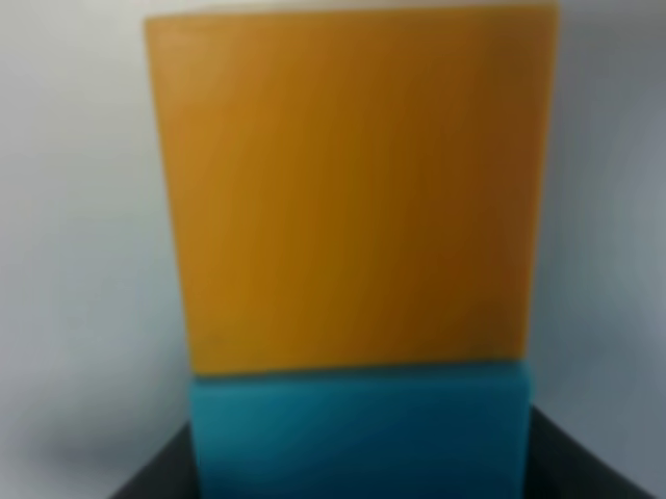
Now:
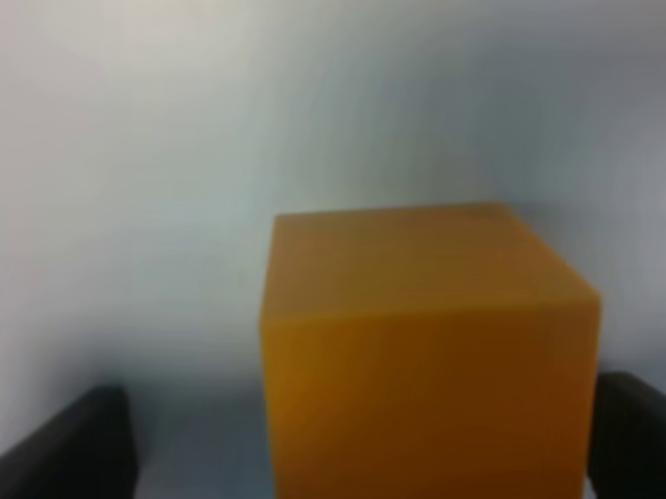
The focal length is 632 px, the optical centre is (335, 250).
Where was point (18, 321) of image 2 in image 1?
out of view
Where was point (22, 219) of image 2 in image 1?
out of view
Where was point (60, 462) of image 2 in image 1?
on the gripper
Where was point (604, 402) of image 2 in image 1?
on the gripper
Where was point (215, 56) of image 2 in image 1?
out of view
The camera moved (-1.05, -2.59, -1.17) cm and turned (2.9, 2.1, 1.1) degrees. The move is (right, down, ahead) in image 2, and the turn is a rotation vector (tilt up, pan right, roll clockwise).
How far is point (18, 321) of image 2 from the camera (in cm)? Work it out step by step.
Match in image 1: out of view, so can't triangulate
Depth ≈ 12.8 cm
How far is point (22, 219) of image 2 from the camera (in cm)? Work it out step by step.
Match in image 1: out of view, so can't triangulate
Depth ≈ 12.1 cm
